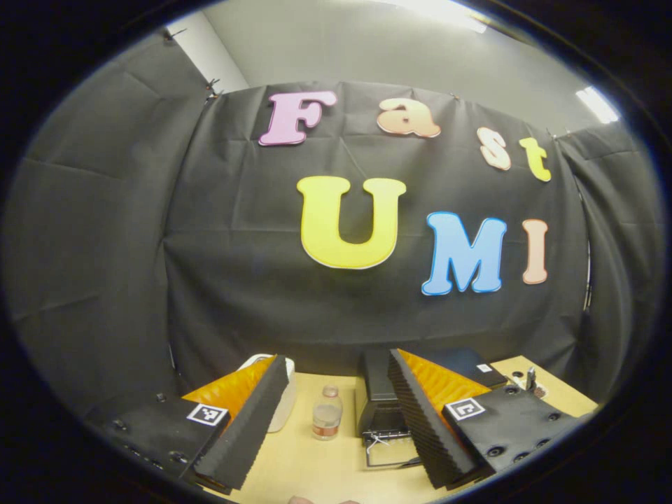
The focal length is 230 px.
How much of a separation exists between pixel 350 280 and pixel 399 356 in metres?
0.56

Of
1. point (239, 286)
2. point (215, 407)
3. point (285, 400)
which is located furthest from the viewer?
point (239, 286)

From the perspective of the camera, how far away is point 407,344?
692 mm

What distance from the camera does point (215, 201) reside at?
0.69 metres

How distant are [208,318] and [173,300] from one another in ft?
0.53

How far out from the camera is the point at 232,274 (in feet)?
2.24

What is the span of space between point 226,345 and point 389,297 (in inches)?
24.93

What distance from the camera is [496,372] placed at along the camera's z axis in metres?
0.37

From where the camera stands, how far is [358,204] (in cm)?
70.9

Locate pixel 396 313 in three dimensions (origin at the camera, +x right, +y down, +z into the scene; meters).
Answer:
(0.201, 0.229, 0.696)

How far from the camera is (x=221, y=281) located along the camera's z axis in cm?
68.2

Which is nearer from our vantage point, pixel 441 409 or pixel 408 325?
pixel 441 409

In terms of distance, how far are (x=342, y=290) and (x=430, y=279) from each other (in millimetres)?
296

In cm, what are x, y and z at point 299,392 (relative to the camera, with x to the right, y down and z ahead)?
(-11.7, 51.7, 58.7)

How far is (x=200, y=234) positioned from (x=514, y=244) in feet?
3.89

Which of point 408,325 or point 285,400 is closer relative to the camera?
point 285,400

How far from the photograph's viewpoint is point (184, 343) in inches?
26.74

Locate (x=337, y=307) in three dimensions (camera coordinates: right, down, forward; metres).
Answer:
(0.006, 0.201, 0.693)

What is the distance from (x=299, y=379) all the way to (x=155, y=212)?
2.706ft

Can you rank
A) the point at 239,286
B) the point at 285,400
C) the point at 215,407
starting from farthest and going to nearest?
the point at 239,286 → the point at 285,400 → the point at 215,407

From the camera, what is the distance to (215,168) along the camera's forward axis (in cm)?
69.2

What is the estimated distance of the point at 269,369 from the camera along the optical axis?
11.7 cm

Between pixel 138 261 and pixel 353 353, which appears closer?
pixel 138 261
